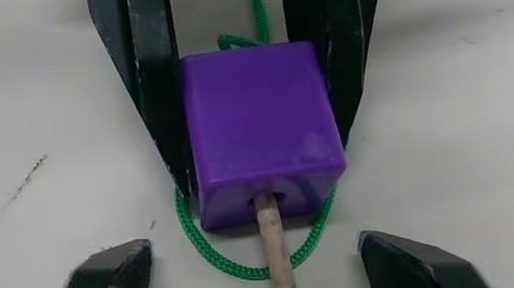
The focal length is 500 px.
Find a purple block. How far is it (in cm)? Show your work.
Pixel: (261, 121)
Edge pixels: (252, 48), (273, 193)
Apparent span = √((273 - 252)² + (193 - 48)²) = 147 px
Actual span ≈ 3.0 cm
Depth = focal length × actual span / apparent span = 500 × 3.0 / 147 = 10.2 cm
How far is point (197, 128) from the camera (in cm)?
9.4
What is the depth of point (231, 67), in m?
0.098
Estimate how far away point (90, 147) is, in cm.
11.9
